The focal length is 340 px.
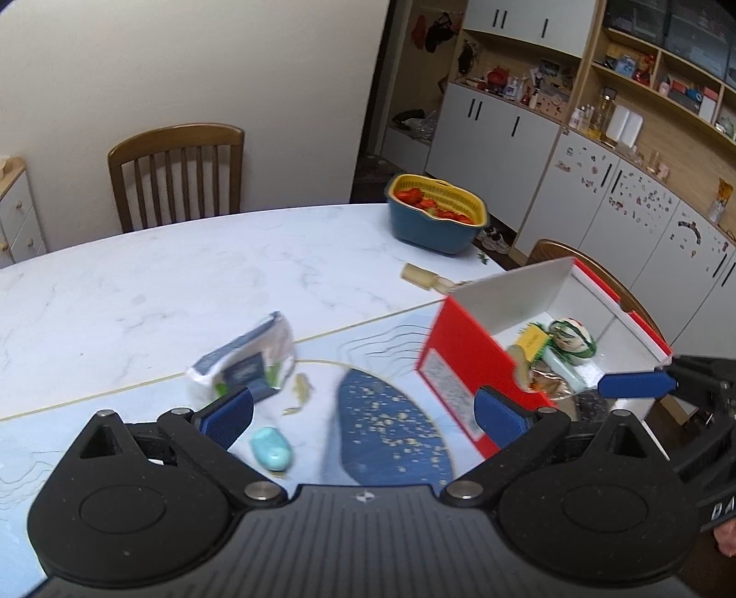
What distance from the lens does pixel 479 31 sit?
5.785 ft

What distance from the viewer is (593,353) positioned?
0.392 m

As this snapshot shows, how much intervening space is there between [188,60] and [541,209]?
2023 mm

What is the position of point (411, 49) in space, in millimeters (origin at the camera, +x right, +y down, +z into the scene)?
(416, -2285, 2417)

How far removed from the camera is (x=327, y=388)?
34.1 centimetres

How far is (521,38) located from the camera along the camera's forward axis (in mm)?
1547

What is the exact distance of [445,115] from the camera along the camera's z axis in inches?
90.92

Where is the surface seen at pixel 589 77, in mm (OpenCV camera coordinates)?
(1344, -1362, 1373)

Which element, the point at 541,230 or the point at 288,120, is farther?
the point at 541,230

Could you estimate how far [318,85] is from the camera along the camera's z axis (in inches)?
42.11

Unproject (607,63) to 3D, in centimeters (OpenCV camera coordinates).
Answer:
(147.2, -147.1, 128.2)

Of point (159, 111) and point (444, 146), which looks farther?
point (444, 146)

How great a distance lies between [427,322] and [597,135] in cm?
208.2

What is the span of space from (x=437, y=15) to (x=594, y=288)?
318.7 cm

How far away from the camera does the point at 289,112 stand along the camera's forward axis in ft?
3.587

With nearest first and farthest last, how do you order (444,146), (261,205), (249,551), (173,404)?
(249,551) < (173,404) < (261,205) < (444,146)

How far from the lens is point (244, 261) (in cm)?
46.6

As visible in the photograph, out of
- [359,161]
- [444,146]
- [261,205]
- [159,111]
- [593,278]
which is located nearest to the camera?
[593,278]

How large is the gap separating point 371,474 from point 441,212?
447 millimetres

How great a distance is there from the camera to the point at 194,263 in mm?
442

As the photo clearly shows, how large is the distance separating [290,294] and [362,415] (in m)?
0.188

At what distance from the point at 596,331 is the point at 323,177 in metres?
1.210
